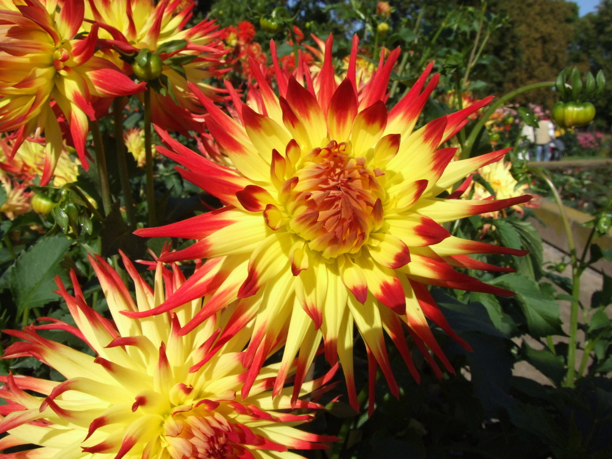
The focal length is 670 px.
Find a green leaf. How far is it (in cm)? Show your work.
Location: (38, 273)
Edges: (18, 313), (57, 236)
Size in pixels = √((57 − 18)² + (313 − 236)²) = 86 px
Physical size ≈ 4.4 cm
Distance from the camera = focal length × physical size ÷ size in pixels = 670 × 4.4 ÷ 86 = 34.3 cm
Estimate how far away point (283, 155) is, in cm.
25.7
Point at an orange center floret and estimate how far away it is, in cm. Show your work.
Location: (335, 201)
Edges: (333, 141), (336, 256)
Size in pixels = √((336 − 333)² + (256 − 141)²) = 115 px
Physical size ≈ 4.4 cm
Distance from the camera = focal length × physical size ÷ size in pixels = 670 × 4.4 ÷ 115 = 25.6 cm
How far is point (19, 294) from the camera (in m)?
0.343
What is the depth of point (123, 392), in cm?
25.6
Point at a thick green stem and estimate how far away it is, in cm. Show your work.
Location: (575, 283)
Edges: (542, 169), (573, 386)
Size in pixels = √((573 − 542)² + (386 − 169)²) = 219 px
Physical size ≈ 15.6 cm
Distance from the camera = focal length × physical size ÷ size in pixels = 670 × 15.6 ÷ 219 = 47.7 cm
